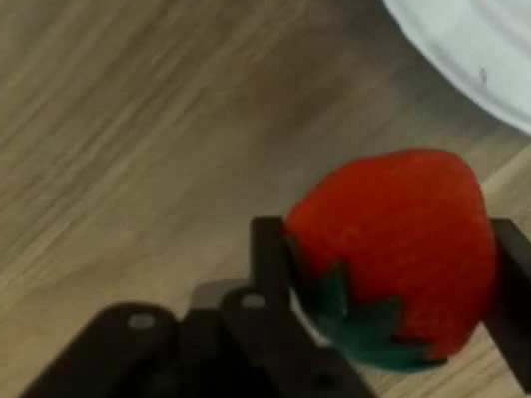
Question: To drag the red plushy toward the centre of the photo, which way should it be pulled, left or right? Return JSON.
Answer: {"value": "left"}

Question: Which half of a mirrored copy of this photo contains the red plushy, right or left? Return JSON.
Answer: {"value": "left"}

